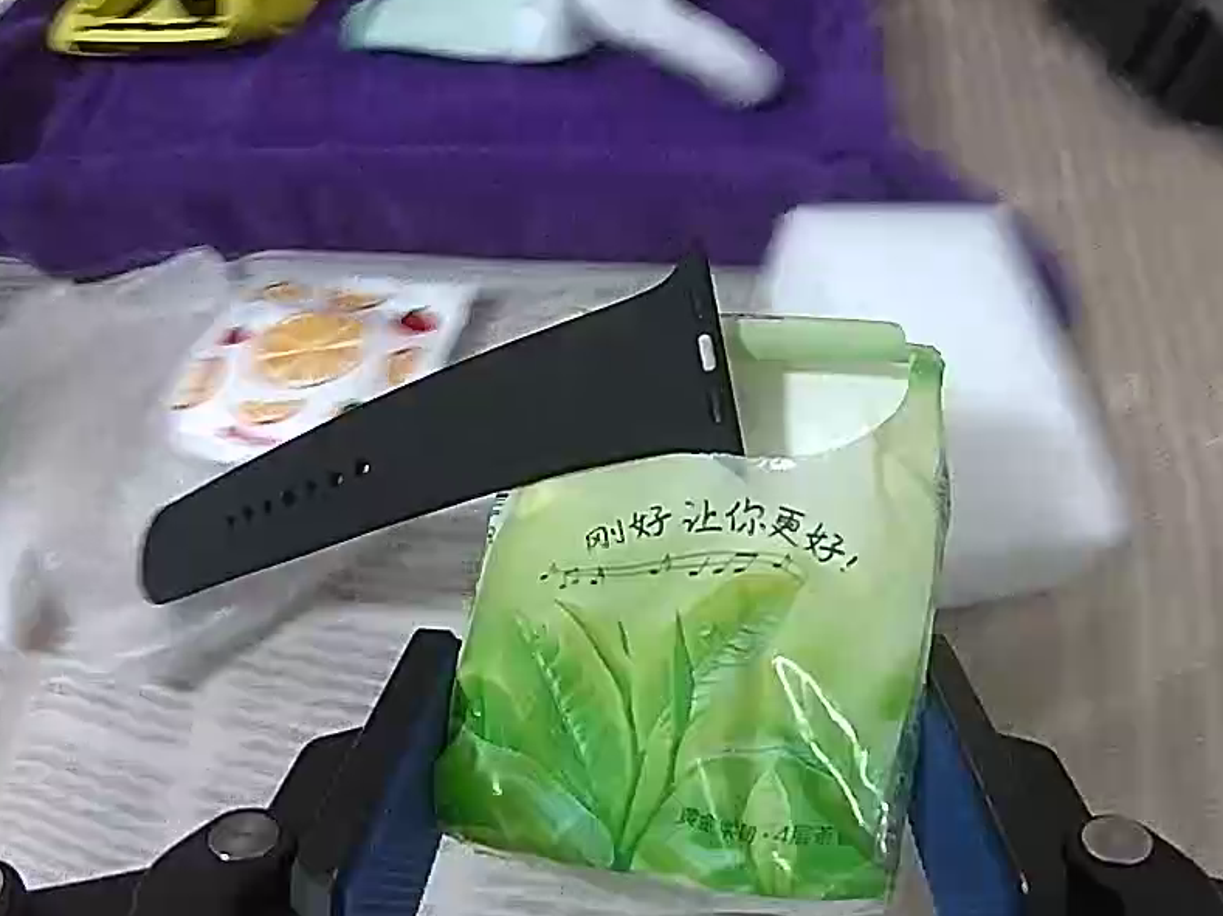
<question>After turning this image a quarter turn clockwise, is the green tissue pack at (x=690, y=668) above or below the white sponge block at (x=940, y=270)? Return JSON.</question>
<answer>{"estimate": "above"}</answer>
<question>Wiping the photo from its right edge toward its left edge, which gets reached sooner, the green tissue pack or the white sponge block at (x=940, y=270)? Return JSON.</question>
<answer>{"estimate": "the white sponge block"}</answer>
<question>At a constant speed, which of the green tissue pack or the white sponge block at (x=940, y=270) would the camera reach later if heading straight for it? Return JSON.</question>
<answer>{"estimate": "the white sponge block"}</answer>
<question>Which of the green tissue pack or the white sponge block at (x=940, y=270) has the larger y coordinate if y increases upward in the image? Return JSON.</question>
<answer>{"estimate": "the white sponge block"}</answer>
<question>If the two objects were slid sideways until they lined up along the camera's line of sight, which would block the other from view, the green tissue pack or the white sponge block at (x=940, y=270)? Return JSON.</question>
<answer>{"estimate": "the green tissue pack"}</answer>
